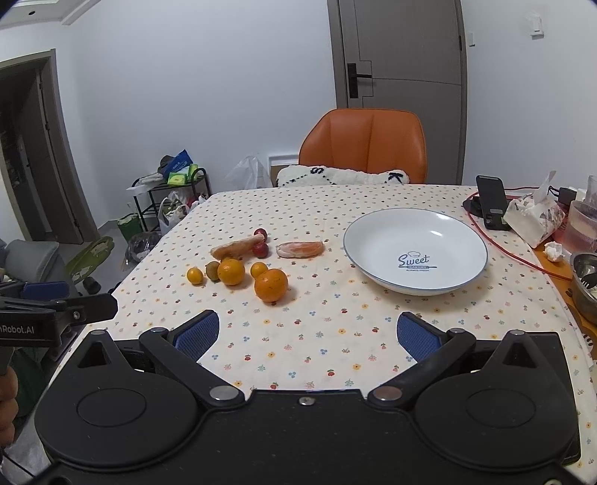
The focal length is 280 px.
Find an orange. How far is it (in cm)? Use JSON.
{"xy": [270, 283], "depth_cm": 32.9}
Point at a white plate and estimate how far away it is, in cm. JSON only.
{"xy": [415, 251], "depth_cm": 39.8}
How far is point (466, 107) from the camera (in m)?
1.46
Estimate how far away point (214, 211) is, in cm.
61.2
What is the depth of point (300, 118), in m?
1.71
